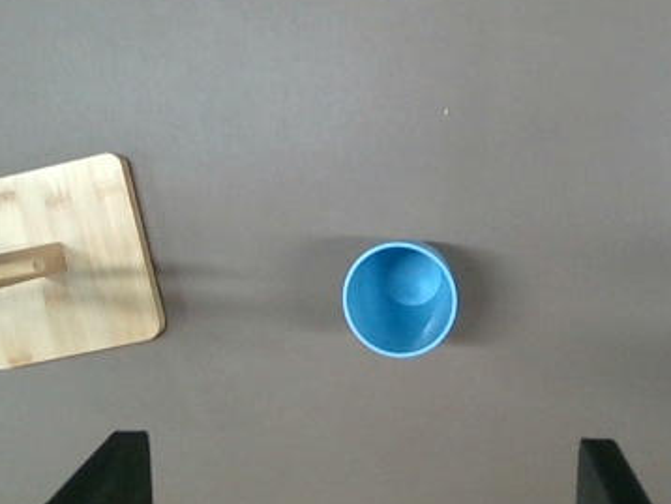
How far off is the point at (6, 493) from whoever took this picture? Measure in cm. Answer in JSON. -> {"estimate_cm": 67.8}
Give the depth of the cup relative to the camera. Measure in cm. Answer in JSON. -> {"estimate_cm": 59.4}
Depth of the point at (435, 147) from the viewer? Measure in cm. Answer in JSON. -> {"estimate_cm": 57.9}
